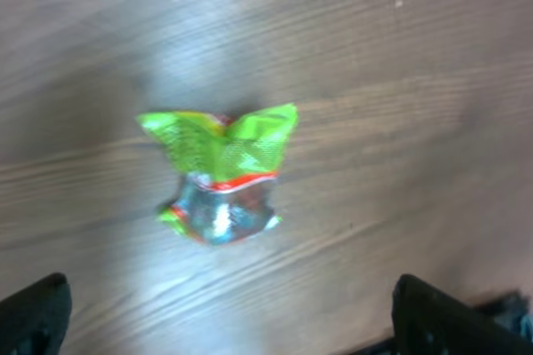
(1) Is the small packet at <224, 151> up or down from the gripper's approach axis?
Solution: down
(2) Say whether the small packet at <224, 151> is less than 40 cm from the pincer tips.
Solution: yep
